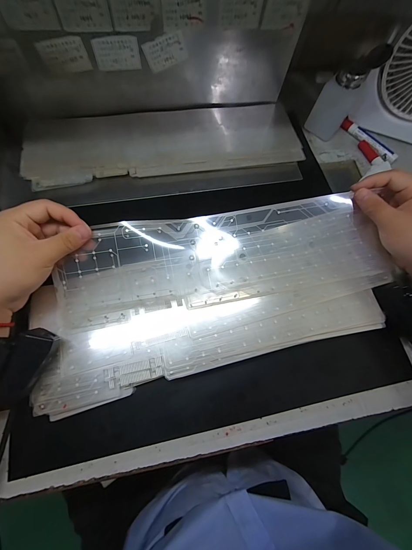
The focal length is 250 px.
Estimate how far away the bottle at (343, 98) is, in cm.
40.4
